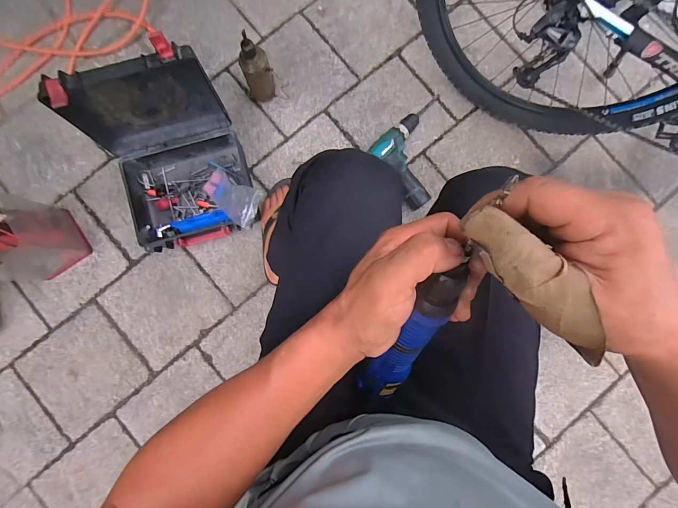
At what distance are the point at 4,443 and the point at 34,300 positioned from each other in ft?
1.119

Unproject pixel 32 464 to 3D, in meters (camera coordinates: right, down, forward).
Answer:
(-0.713, 0.490, 0.805)

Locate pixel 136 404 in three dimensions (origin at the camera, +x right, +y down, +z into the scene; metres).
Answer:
(-0.483, 0.358, 0.825)

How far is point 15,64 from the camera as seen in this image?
852 mm

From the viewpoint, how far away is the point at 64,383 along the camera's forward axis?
0.838 metres

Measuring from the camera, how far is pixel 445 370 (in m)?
0.409

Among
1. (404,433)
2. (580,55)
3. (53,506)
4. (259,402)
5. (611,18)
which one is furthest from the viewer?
(580,55)

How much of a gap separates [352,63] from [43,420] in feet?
3.814

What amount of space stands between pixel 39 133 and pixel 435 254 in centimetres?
108.4

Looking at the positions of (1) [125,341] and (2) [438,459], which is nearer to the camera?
(2) [438,459]

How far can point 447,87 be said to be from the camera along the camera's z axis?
903 millimetres

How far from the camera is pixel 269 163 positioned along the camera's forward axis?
0.891 metres

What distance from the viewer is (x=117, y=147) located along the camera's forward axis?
30.57 inches

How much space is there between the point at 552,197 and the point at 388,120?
0.770 m

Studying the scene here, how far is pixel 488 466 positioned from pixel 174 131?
847mm

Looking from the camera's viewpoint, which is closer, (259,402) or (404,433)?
(259,402)

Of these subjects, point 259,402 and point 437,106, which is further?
point 437,106

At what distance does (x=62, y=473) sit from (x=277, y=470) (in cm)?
79.5

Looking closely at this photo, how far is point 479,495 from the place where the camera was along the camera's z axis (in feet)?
0.835

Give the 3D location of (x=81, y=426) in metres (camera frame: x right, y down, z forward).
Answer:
(-0.606, 0.406, 0.814)

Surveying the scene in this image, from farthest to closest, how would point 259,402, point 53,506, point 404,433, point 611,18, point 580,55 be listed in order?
1. point 580,55
2. point 53,506
3. point 611,18
4. point 404,433
5. point 259,402

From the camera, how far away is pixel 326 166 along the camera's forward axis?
1.392ft

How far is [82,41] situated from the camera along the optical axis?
875mm
